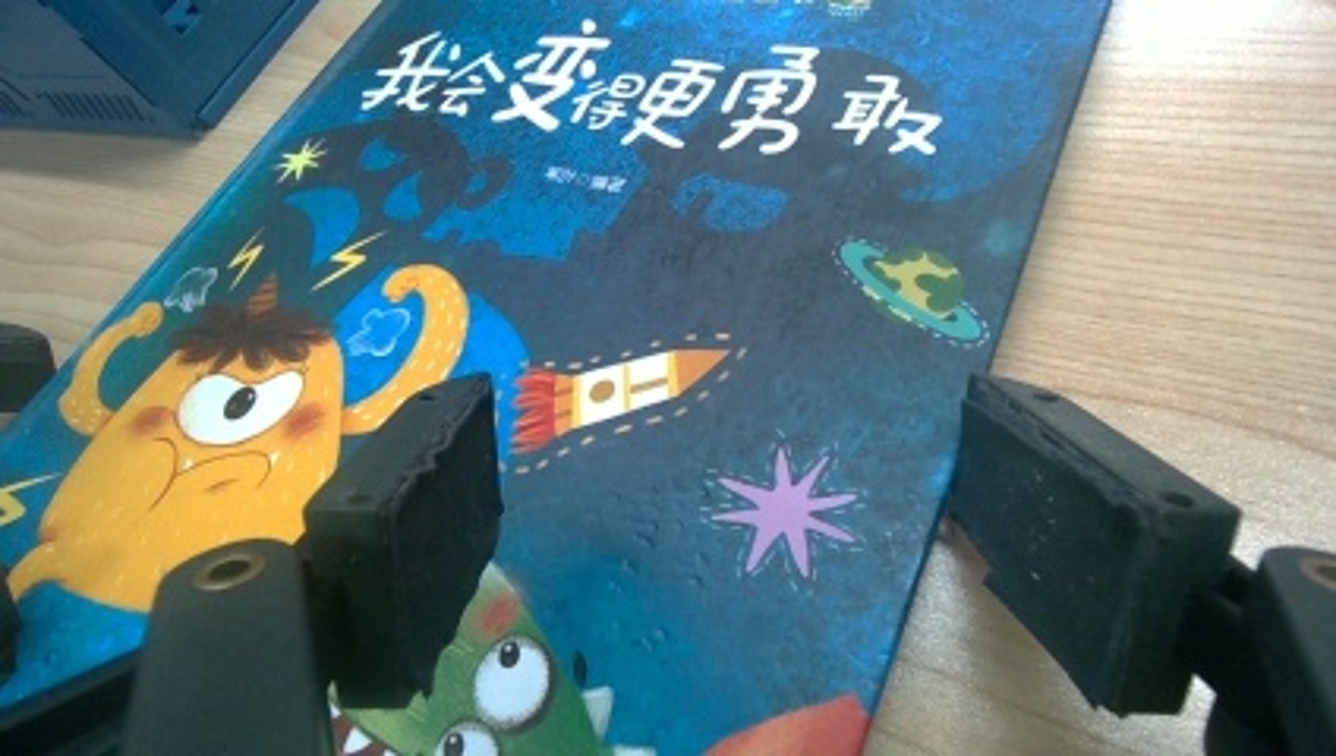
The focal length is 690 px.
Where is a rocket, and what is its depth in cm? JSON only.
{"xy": [562, 401], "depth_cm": 13.1}
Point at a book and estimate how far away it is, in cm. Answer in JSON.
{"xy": [669, 212], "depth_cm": 14.9}
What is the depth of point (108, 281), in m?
0.21
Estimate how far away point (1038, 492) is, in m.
0.07
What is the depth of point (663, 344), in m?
0.13
